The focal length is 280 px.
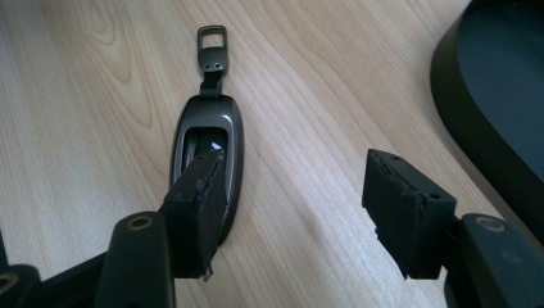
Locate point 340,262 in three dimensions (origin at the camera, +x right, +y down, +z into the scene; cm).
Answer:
(3.8, 6.0, 15.4)

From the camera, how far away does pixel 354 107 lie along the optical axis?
185 millimetres

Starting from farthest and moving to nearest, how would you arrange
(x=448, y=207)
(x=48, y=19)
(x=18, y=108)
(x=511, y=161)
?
(x=48, y=19) > (x=18, y=108) > (x=511, y=161) > (x=448, y=207)

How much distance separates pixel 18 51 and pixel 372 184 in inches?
10.09

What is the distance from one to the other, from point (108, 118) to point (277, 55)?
122mm

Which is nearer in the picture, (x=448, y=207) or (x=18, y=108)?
(x=448, y=207)

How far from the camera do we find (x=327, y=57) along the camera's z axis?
0.198 metres

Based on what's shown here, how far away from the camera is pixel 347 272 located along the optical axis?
152 millimetres

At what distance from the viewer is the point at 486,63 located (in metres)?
0.194

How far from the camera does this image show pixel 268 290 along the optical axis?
15.0cm

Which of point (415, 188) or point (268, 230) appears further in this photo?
point (268, 230)

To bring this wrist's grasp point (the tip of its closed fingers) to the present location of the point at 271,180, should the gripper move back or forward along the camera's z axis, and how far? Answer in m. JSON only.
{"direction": "forward", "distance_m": 0.057}

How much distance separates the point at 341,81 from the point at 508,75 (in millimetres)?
115

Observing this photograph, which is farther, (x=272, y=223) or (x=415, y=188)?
(x=272, y=223)

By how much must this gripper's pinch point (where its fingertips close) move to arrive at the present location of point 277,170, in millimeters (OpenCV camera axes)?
(-5, 3, 59)

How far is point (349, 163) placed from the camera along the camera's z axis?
6.78 inches

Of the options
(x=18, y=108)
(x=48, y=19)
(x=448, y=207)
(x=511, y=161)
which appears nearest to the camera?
(x=448, y=207)

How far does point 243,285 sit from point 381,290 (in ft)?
0.245

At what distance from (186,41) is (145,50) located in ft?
0.099

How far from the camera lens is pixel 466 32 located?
20.1cm

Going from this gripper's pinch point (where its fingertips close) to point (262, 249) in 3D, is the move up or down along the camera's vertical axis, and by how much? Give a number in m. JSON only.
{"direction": "down", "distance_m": 0.047}

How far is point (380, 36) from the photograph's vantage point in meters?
0.203

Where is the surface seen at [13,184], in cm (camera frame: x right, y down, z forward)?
(-15.8, 1.9, 17.0)

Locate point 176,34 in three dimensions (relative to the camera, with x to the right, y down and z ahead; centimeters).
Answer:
(-7.0, -8.8, 20.5)

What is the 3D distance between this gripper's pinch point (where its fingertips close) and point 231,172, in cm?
5.2

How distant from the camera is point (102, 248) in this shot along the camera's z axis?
0.157 meters

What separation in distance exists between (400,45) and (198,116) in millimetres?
152
